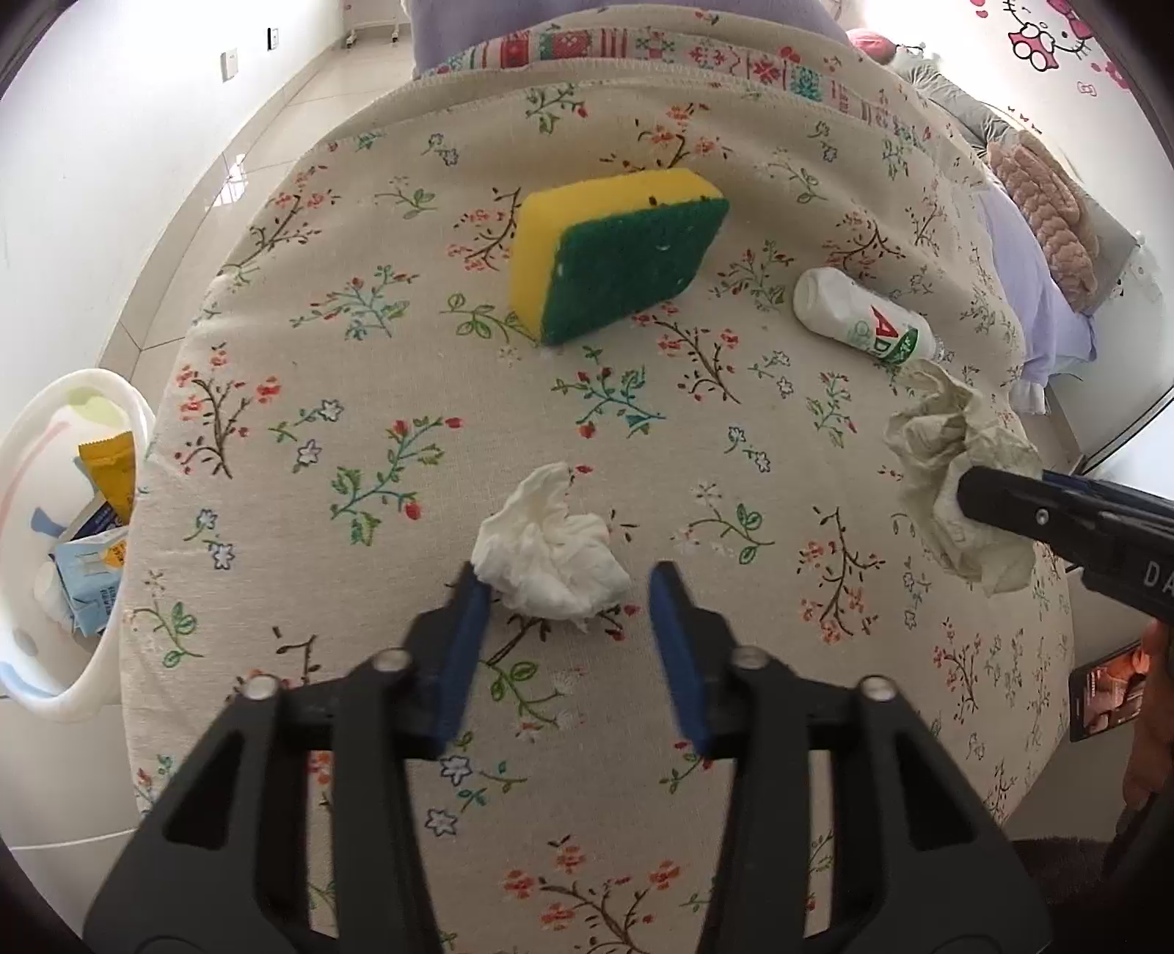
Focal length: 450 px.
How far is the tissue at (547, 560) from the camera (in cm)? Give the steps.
Real size ≈ 3.9 cm
Endpoints: (507, 499), (586, 617)
Size in the image = sqrt((586 - 507)^2 + (617 - 499)^2) = 142 px
Depth = focal length * real size / size in the image = 450 * 3.9 / 142 = 12.4 cm
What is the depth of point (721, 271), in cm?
21.7
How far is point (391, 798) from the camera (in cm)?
4.6
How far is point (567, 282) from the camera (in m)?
0.144
